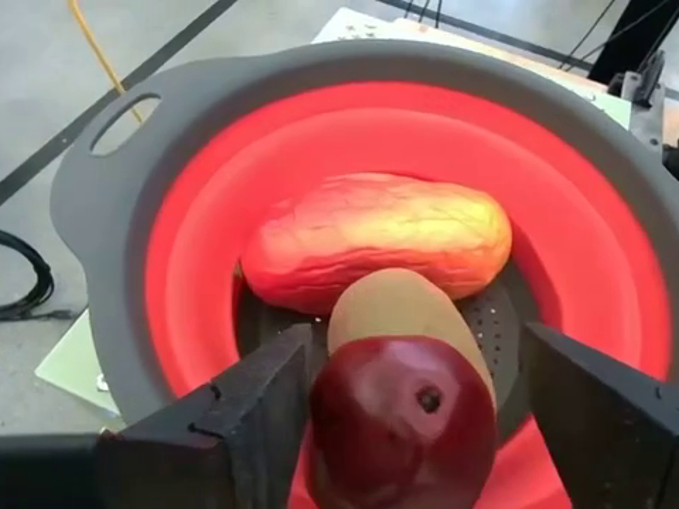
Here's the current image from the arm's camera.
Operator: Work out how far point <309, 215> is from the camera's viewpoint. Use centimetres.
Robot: ~16.6 cm
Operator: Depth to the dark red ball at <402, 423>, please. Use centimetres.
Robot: ~8.9 cm
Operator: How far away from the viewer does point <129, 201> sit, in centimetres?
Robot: ~14.5 cm
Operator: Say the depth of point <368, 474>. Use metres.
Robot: ~0.090 m
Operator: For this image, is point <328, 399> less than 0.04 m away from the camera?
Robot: no
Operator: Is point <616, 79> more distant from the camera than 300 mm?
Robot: yes
